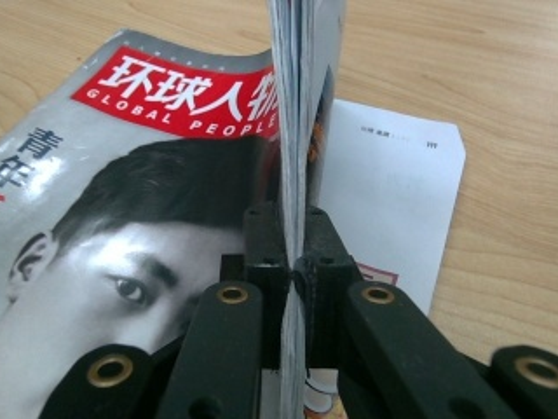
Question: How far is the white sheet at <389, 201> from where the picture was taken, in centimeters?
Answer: 17.3 centimeters

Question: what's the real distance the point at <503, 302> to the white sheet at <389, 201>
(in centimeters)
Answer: 5.8 centimeters

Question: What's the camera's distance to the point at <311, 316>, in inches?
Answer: 3.1 inches

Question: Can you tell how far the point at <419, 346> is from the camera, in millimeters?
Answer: 59 millimeters

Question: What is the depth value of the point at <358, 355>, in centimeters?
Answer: 7.0 centimeters

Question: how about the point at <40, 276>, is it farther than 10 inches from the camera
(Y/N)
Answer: N

